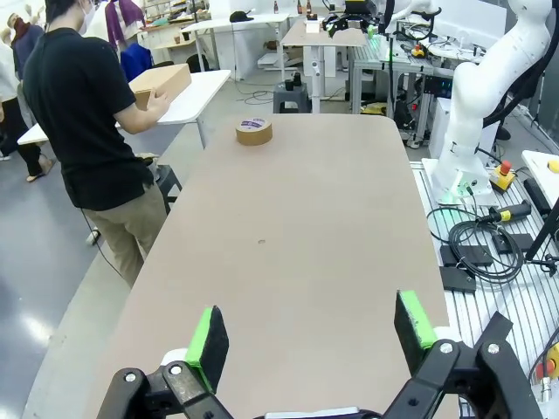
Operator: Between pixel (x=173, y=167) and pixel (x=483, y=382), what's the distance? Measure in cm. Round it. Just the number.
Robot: 268
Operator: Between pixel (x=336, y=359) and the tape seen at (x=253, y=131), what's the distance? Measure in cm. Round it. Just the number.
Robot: 66
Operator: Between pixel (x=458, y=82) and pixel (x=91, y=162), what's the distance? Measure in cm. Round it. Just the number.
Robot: 108
